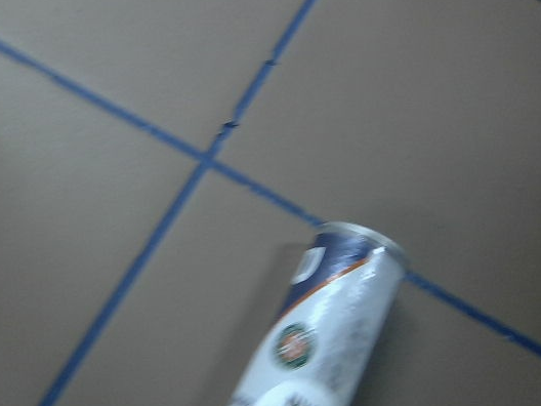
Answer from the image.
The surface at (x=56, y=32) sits 439 mm from the camera.
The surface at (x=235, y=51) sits 471 mm from the camera.
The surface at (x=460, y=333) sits 420 mm from the camera.
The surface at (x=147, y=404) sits 353 mm from the camera.
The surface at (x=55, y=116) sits 411 mm from the camera.
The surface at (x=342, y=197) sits 442 mm from the camera.
